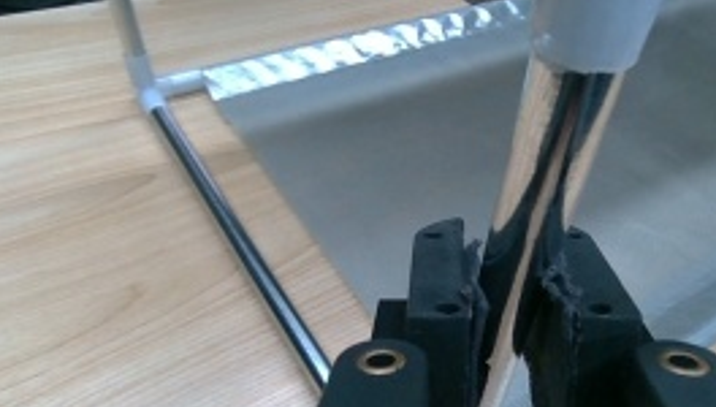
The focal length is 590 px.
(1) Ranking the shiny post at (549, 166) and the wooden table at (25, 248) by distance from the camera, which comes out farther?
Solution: wooden table
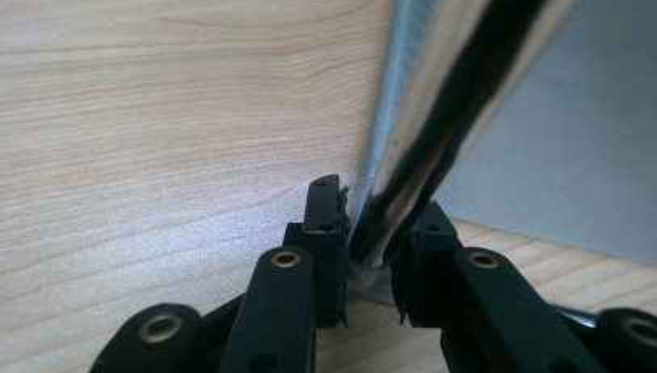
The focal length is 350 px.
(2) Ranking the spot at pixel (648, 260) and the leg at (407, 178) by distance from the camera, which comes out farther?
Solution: spot at pixel (648, 260)
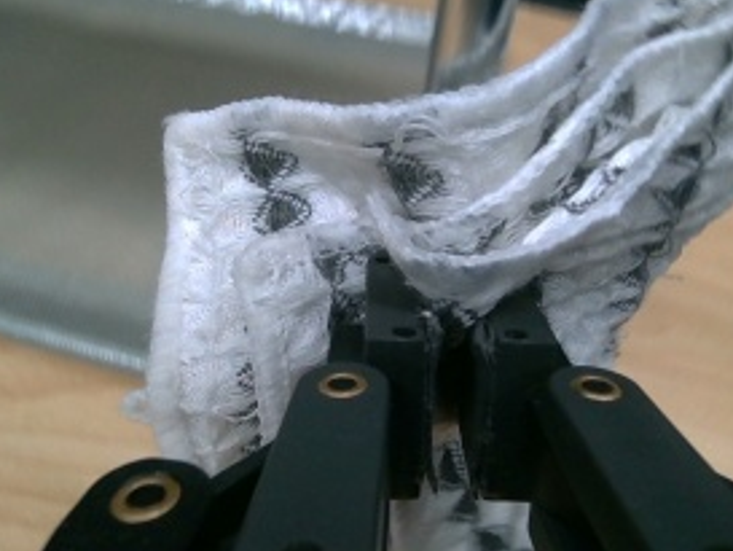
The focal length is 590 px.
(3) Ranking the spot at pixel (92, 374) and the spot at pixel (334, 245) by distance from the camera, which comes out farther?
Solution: spot at pixel (92, 374)
